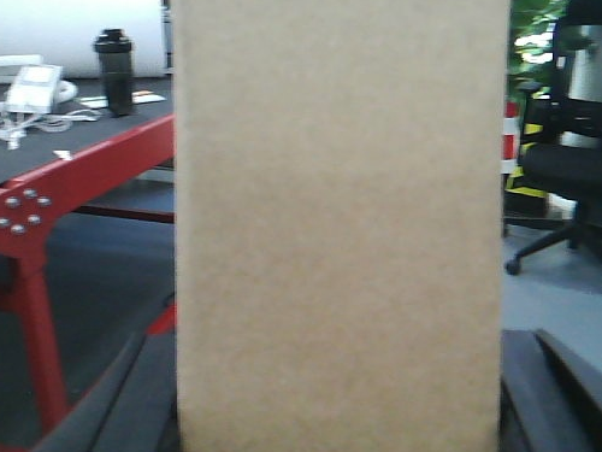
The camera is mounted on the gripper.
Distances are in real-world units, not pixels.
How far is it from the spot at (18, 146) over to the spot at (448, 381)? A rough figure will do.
Around 142 cm
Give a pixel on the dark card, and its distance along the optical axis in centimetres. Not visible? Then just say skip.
skip
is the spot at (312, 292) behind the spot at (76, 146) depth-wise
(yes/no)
No
